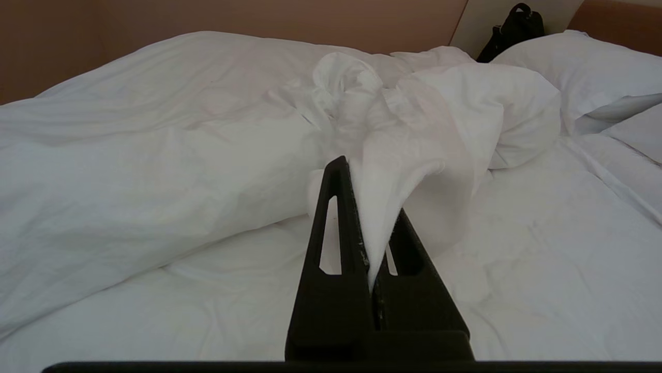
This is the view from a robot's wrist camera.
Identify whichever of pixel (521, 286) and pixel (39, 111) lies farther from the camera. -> Pixel (39, 111) is further away.
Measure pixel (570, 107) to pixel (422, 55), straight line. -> Around 0.81 m.
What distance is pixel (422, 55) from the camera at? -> Depth: 1.72 m.
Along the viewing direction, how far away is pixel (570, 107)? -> About 1.10 m.
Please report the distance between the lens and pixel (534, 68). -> Roughly 1.32 m.
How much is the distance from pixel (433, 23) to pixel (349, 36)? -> I get 0.57 m.
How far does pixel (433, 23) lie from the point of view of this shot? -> That's 2.25 m.
